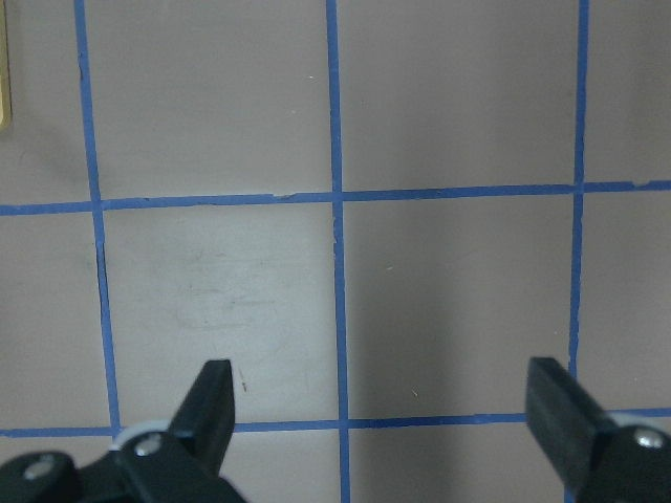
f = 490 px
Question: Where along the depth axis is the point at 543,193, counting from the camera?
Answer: 48.3 centimeters

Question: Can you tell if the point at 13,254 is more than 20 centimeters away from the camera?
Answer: yep

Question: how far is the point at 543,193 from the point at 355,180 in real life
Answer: 18.5 centimeters

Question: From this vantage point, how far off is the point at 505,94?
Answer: 47.1 centimeters

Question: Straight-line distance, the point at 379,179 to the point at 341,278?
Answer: 10.5 centimeters

